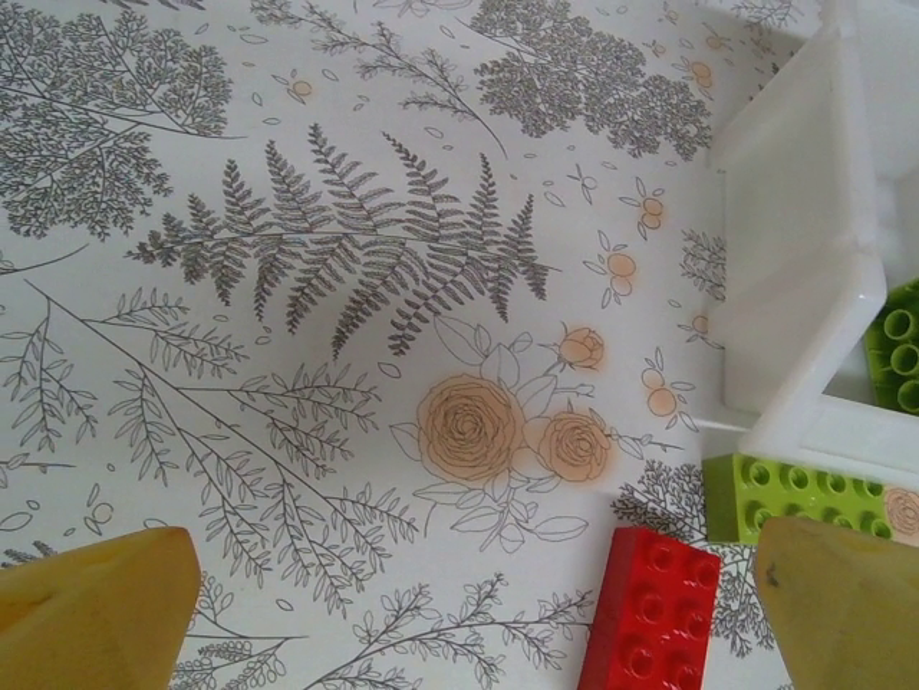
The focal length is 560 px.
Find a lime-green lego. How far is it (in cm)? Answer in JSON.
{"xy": [751, 489], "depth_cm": 20.0}
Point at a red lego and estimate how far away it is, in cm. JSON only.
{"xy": [655, 607], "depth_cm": 17.9}
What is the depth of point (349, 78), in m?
0.24
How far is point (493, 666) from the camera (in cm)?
18.2
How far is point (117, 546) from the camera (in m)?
0.08
